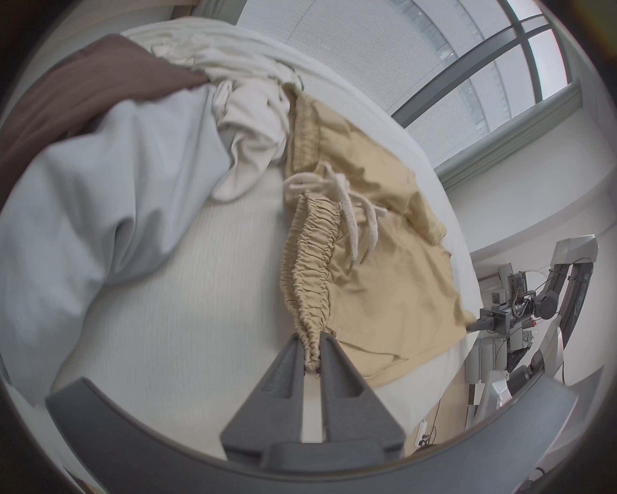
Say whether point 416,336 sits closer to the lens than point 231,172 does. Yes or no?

No

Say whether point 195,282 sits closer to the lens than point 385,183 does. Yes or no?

Yes

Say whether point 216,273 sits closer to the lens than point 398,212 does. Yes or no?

Yes

